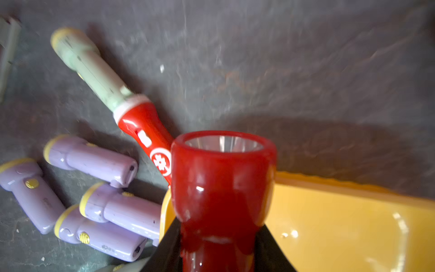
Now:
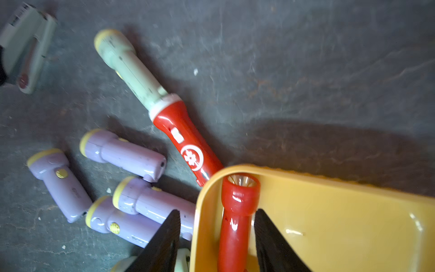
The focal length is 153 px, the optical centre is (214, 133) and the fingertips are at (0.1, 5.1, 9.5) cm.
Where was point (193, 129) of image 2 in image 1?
[162, 131]
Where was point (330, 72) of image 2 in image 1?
[299, 60]
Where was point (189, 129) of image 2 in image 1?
[158, 130]
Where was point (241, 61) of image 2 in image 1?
[207, 54]
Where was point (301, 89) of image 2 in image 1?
[269, 80]
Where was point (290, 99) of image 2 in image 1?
[259, 91]
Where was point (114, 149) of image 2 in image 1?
[79, 155]
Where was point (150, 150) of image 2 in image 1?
[119, 154]
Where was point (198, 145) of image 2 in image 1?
[167, 148]
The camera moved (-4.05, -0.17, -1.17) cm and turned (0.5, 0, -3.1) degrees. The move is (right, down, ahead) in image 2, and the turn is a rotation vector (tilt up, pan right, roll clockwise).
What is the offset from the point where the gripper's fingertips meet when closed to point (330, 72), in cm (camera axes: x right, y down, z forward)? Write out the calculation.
In image 1: (299, 60)
Lens distortion: small
With the camera's turn undone = (299, 60) rotated by (-0.5, 0, 3.1) degrees = (302, 66)
Parallax in x = 302 − 330 = -28 px
Pixels from centre = 302 − 214 = 88 px
Depth = (focal length × move right − pixels from centre × move ahead) / parallax = (153 × (-4.05) − 88 × (-1.17)) / (-28) = (-619.65 − (-102.96)) / (-28) = -516.69 / (-28) = 18.5 cm
Right of the camera ≈ 14.0 cm
Down from the camera ≈ -6.9 cm
From the fingertips = (right, down, depth) − fingertips = (14.0, -6.9, 18.5) − (0.1, 5.1, 9.5) = (13.9, -12.0, 9.0) cm
Is that point where the fingertips would close? no
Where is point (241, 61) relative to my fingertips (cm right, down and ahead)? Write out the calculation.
In image 1: (207, 54)
Lens distortion: small
With the camera's turn undone = (207, 54) rotated by (-0.5, 0, 3.1) degrees = (211, 55)
Parallax in x = 211 − 241 = -30 px
Pixels from centre = 211 − 214 = -3 px
Depth = (focal length × move right − pixels from centre × move ahead) / parallax = (153 × (-4.05) − (-3) × (-1.17)) / (-30) = (-619.65 − 3.51) / (-30) = -623.16 / (-30) = 20.8 cm
Right of the camera ≈ 3.6 cm
Down from the camera ≈ -9.1 cm
From the fingertips = (right, down, depth) − fingertips = (3.6, -9.1, 20.8) − (0.1, 5.1, 9.5) = (3.5, -14.2, 11.3) cm
Is that point where the fingertips would close? no
